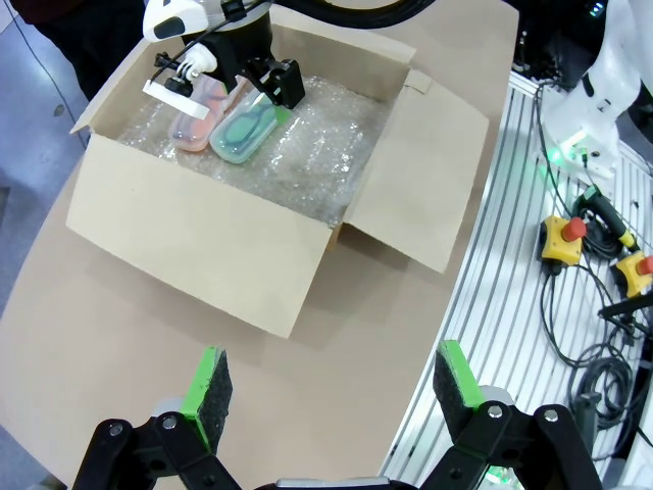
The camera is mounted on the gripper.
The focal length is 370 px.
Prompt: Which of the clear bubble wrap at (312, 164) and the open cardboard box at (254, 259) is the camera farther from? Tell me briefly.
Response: The clear bubble wrap lies farther out.

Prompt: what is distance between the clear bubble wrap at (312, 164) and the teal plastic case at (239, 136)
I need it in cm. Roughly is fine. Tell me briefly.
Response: I'd say 11 cm.

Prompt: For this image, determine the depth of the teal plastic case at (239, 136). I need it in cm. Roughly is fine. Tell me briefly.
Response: About 49 cm.

